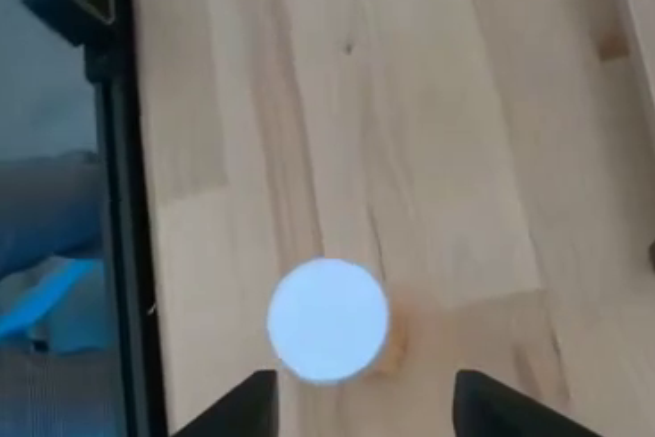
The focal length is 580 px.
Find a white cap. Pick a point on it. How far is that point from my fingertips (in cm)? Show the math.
Where the fingertips would meet: pixel (375, 395), depth ≈ 10.9 cm
White cap: pixel (329, 321), depth ≈ 21.1 cm
Ahead = object depth - fingertip depth = 21.1 - 10.9 = 10.2 cm
Right of the fingertips ≈ -0.7 cm
Down from the fingertips ≈ -0.9 cm
Straight-line distance = √(ahead² + right² + down²) = √(10.2² + (-0.7)² + (-0.9)²) = 10.3 cm
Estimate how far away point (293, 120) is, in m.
0.303
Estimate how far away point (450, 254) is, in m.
0.267
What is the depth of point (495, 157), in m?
0.268
